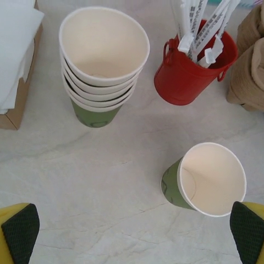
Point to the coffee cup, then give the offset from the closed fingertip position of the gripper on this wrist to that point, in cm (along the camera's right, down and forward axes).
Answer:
[210,178], offset (11.9, 3.6, 23.8)

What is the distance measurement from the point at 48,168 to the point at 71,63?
188 millimetres

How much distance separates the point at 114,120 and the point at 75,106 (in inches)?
3.69

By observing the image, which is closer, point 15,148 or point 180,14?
point 180,14

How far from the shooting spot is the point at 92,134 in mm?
354

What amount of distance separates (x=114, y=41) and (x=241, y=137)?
30.9 centimetres

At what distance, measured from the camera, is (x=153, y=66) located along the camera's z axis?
16.69 inches

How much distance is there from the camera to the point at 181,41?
0.22 m

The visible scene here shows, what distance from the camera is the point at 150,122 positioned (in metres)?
0.38

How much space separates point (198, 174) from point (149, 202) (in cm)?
9.4

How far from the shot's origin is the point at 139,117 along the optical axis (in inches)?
15.04

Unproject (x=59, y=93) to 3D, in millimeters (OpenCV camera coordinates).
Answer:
(-123, -65, 364)

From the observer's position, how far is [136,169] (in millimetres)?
350

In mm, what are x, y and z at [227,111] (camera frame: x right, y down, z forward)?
(190, -40, 428)

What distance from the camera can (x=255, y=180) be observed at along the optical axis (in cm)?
39.2

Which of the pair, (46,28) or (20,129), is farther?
(46,28)

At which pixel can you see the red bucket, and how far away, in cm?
[191, 77], 32.6 cm

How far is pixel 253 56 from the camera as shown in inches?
13.73

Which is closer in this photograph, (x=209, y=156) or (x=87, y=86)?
(x=87, y=86)
